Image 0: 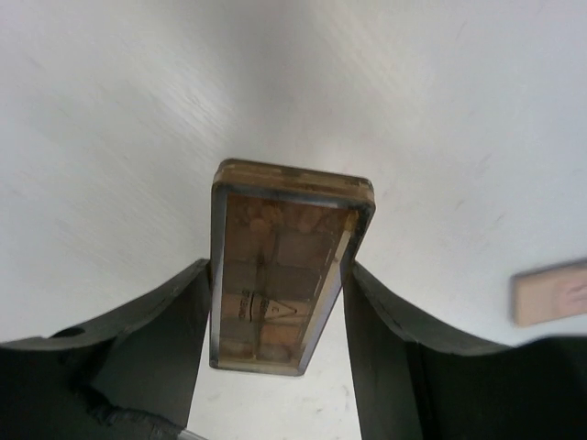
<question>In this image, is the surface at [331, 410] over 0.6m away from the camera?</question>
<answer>no</answer>
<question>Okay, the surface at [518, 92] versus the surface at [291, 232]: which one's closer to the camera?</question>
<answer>surface at [291, 232]</answer>
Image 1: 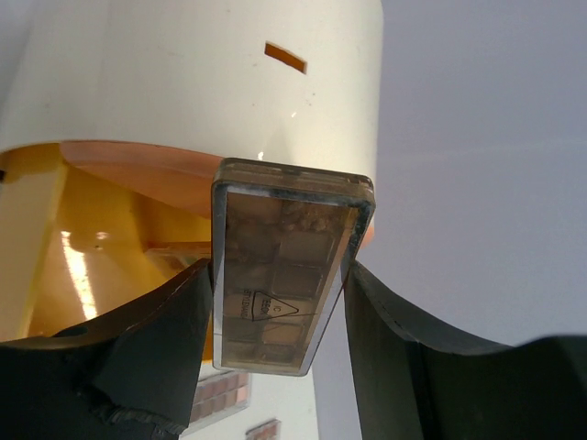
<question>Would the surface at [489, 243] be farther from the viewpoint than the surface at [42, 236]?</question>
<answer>yes</answer>
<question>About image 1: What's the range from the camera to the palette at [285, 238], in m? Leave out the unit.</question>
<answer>0.125</answer>
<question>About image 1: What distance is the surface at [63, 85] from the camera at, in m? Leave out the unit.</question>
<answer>0.152</answer>
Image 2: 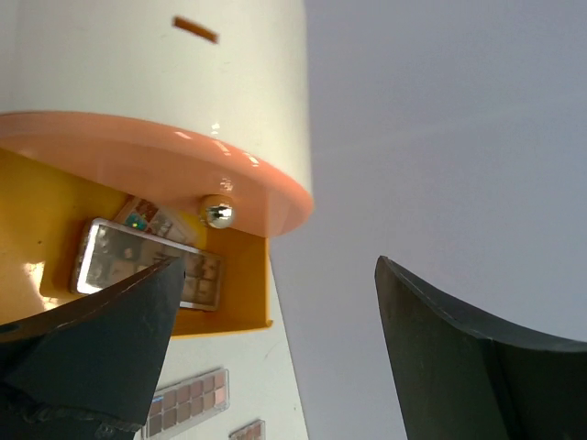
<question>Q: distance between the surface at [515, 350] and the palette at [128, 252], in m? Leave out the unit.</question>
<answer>0.255</answer>
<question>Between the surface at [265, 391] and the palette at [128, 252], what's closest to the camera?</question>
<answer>palette at [128, 252]</answer>
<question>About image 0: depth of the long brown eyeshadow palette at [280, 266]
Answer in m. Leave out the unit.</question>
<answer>0.134</answer>
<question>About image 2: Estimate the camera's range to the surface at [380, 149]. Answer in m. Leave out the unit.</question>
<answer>0.506</answer>
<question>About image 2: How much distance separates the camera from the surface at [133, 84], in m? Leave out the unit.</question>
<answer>0.150</answer>
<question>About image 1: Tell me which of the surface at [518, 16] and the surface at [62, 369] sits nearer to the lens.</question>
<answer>surface at [62, 369]</answer>
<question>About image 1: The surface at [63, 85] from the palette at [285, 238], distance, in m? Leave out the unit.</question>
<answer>0.118</answer>
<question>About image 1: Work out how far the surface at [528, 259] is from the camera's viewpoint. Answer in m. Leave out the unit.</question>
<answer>0.442</answer>
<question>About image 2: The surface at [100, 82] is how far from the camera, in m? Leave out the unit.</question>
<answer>0.147</answer>
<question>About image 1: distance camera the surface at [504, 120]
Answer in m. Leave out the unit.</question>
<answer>0.429</answer>
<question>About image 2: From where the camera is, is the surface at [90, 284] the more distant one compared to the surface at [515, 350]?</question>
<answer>yes</answer>
